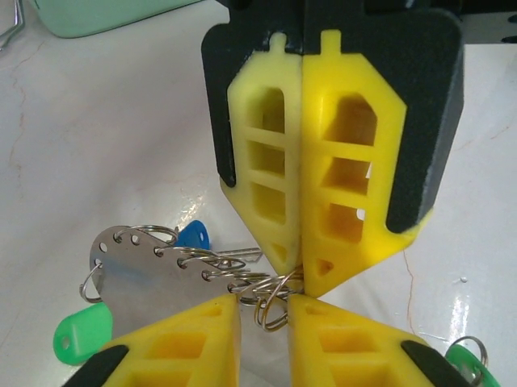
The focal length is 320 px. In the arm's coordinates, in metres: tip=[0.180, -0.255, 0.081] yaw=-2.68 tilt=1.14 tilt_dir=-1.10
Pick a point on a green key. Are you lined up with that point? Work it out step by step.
Green key: at (81, 339)
Where the gripper would land if lowered vertically: (264, 311)
Offset right in the picture: about -0.085 m
Offset up in the picture: about 0.008 m (measured in the arm's xy plane; from this camera angle, the point appears below the landing spot)
Picture right, in the arm's axes = (cos(yaw), sin(yaw)) = (cos(-2.68), sin(-2.68)) = (-0.895, -0.445)
Picture up, in the arm's axes = (-sin(yaw), cos(yaw)) = (0.445, -0.895)
Move = offset right * picture right + offset up * picture up = -0.085 * (-0.895, -0.445) + 0.008 * (0.445, -0.895) = (0.080, 0.031) m
Target = tip + move = (0.180, -0.255) + (0.080, 0.031) = (0.260, -0.224) m
Length of the move = sqrt(0.080^2 + 0.031^2) = 0.086 m
Lined up (within 0.02 m)? 0.086 >= 0.02, so no
